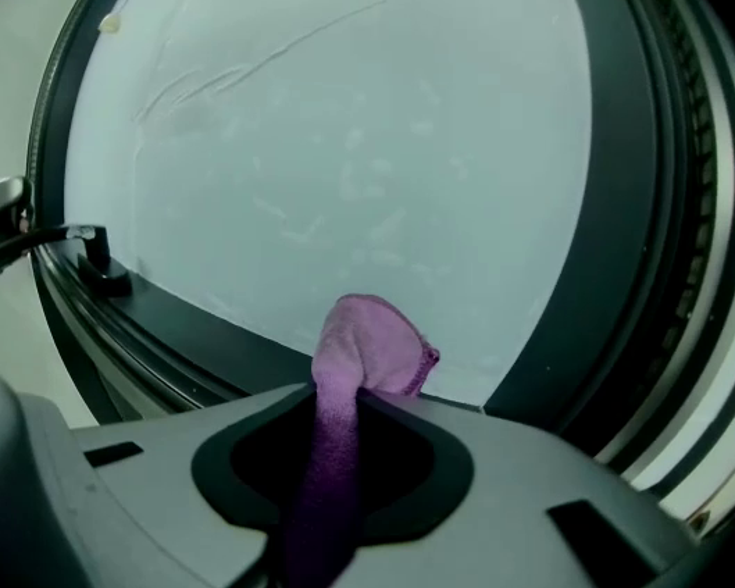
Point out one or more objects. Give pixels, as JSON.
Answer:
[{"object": "cloth", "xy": [367, 348]}]

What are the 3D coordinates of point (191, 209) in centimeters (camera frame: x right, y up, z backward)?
(-14.2, 6.8, -12.8)

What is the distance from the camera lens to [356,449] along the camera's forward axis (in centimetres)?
9.2

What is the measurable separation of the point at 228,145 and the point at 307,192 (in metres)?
0.074

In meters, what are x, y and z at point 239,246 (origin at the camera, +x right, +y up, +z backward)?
(-0.093, 0.034, -0.134)

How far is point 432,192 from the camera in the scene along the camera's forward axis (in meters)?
0.107

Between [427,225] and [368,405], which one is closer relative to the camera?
[368,405]

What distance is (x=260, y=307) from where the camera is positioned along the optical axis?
150 millimetres

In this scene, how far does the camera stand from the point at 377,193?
4.34 inches

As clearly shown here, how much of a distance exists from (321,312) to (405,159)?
0.110 m

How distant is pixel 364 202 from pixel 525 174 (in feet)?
0.316

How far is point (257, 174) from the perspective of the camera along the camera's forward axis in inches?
4.49

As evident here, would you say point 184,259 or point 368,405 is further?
point 184,259

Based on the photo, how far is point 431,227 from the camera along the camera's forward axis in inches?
4.46

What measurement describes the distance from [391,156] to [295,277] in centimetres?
9.7

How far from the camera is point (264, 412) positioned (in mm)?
70

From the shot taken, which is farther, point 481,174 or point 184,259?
point 184,259

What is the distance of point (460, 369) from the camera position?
143 mm
